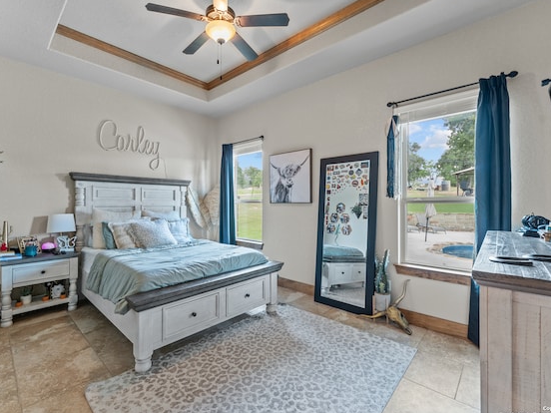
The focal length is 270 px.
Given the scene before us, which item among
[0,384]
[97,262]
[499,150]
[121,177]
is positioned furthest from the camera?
[121,177]

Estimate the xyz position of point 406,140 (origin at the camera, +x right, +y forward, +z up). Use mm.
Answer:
(1415, 2925, 719)

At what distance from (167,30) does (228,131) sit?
6.69ft

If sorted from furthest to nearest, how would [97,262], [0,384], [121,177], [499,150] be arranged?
1. [121,177]
2. [97,262]
3. [499,150]
4. [0,384]

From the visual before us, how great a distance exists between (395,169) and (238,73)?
2448 millimetres

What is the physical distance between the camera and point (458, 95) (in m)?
2.55

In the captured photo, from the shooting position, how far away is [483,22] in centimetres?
243

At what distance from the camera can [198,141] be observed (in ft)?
15.4

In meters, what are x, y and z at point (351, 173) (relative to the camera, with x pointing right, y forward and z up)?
(0.92, 3.24, 0.40)

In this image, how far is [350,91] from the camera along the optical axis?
3.25m

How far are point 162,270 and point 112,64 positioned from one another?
2681 mm

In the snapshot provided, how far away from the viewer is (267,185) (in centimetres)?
418

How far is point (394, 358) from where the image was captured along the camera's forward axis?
7.16 ft

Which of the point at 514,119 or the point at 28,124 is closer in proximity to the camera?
the point at 514,119

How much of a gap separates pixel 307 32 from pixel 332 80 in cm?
71

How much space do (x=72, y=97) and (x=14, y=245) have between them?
193cm

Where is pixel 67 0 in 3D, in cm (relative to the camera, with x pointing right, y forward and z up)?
(-176, 216, 174)

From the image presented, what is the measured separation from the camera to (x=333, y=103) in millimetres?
3403

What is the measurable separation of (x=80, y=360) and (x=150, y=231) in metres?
1.46

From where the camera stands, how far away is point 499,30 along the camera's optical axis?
2363mm

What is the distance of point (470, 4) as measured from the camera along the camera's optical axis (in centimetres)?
222

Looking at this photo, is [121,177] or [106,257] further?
[121,177]

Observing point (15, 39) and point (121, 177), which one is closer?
point (15, 39)
